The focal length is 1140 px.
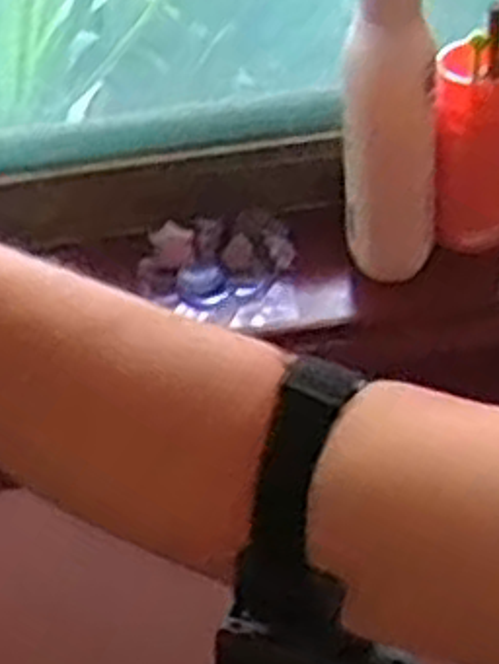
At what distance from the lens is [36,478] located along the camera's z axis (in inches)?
14.51

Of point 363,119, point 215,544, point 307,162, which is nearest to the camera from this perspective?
point 215,544

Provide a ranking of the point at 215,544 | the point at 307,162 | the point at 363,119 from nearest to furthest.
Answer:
the point at 215,544 → the point at 363,119 → the point at 307,162

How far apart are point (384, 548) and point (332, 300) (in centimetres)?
30.9

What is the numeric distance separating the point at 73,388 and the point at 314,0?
869 millimetres

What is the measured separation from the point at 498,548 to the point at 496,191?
341 millimetres

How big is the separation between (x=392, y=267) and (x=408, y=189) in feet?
0.15

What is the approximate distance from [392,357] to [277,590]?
28.9 centimetres

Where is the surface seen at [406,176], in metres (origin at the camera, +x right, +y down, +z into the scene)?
(0.081, -0.080, 0.594)

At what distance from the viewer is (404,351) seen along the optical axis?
634 mm

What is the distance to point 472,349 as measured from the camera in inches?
24.89

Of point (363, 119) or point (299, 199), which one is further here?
point (299, 199)

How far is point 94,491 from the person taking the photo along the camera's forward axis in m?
0.37

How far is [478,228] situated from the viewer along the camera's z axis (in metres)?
0.64

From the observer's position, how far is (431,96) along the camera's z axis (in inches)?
22.38

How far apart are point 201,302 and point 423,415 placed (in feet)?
1.03

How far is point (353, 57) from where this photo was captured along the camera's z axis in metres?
0.57

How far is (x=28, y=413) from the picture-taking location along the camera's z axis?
0.36 metres

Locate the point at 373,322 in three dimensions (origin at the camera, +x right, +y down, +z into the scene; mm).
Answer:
(68, -5, 630)

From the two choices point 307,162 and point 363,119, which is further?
point 307,162

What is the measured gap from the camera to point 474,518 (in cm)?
32.4

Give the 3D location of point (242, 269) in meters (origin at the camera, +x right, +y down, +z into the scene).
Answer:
(-0.004, -0.035, 0.662)

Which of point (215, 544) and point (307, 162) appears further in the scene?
point (307, 162)
